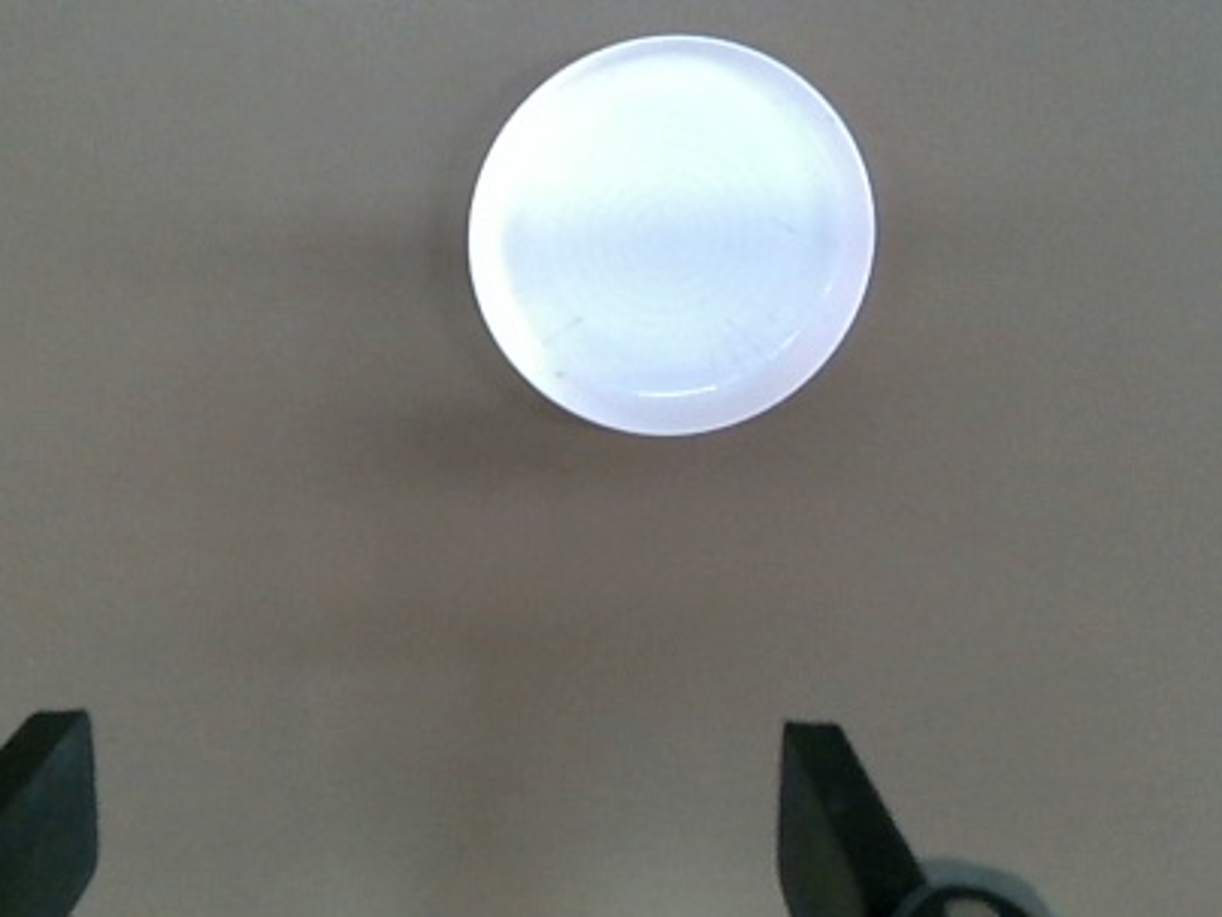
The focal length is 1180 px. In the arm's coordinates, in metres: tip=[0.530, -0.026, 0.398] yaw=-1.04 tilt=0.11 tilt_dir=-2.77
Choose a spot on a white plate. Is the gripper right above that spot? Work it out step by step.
White plate: pixel (676, 198)
Going straight down, the gripper lands at: (506, 266)
Error right in the image ≈ 0.079 m
Error up in the image ≈ 0.030 m
Image right, in the arm's axes = (cos(yaw), sin(yaw)) = (cos(-1.04), sin(-1.04)) = (0.506, -0.862)
Image up, in the arm's axes = (-sin(yaw), cos(yaw)) = (0.862, 0.506)
Move = error right × image right + error up × image up = 0.079 × (0.506, -0.862) + 0.030 × (0.862, 0.506) = (0.066, -0.053) m
Goal = tip + move = (0.530, -0.026) + (0.066, -0.053) = (0.596, -0.079) m
Length of the move = √(0.066² + (-0.053)²) = 0.085 m
Lined up (within 0.02 m)? 0.085 ≥ 0.02, so no
